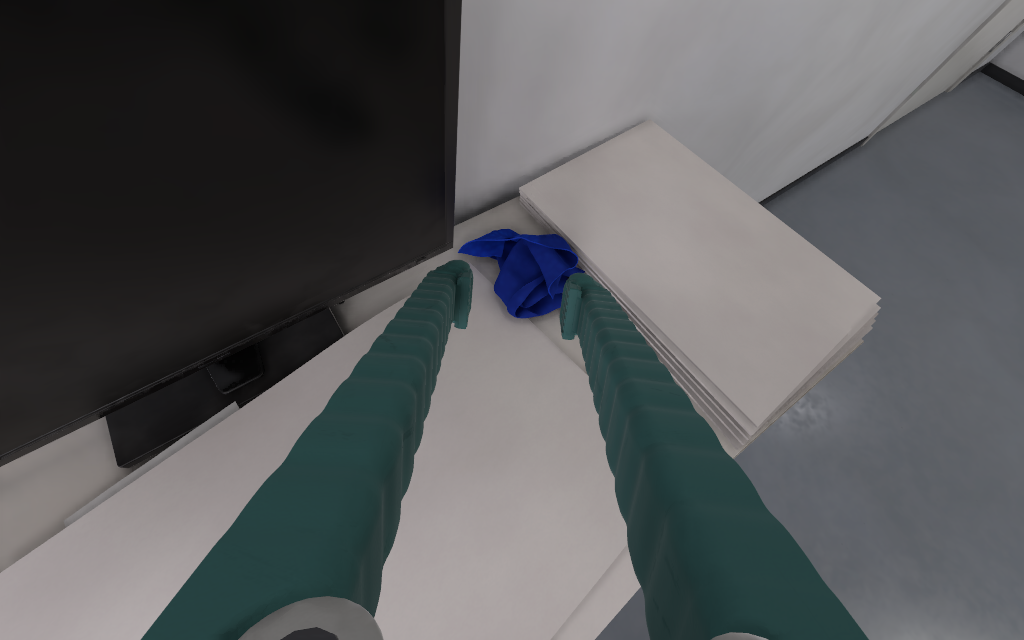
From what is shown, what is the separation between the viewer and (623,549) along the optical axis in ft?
1.163

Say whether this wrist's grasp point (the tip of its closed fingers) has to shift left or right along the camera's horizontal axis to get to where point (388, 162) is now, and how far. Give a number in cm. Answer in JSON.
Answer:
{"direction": "left", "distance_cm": 8.9}

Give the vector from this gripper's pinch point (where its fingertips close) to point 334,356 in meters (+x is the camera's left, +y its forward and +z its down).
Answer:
(0.185, 0.091, 0.054)

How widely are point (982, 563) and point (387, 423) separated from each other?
1756 mm

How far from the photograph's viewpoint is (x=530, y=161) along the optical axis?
52.2cm

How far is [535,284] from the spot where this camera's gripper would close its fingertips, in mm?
144

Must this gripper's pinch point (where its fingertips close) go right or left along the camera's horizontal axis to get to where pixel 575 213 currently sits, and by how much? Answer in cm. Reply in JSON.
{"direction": "right", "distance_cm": 7.9}

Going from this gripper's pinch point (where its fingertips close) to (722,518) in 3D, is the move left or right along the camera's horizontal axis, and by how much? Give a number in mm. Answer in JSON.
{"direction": "right", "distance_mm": 37}

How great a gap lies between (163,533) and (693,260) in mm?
596

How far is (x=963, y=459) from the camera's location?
1.184 m

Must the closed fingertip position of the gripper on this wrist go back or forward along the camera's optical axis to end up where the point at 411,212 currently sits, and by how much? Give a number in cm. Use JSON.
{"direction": "forward", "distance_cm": 2.9}

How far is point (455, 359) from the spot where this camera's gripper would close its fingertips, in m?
0.137

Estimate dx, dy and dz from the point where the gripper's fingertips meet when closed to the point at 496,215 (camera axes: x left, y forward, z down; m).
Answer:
(0.025, 0.223, -0.125)

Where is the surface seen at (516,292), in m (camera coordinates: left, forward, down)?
(-0.005, 0.439, -0.031)

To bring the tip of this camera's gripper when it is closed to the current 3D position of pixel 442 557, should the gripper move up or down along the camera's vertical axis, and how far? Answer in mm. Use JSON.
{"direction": "down", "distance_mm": 222}

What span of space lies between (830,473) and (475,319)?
4.225 ft

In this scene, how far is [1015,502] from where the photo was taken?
1136 mm

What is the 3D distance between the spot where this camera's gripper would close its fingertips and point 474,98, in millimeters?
231

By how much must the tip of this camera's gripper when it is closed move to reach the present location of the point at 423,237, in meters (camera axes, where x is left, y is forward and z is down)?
(0.091, 0.078, -0.064)

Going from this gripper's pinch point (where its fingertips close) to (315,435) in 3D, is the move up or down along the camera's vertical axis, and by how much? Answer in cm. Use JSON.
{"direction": "down", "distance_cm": 4.3}
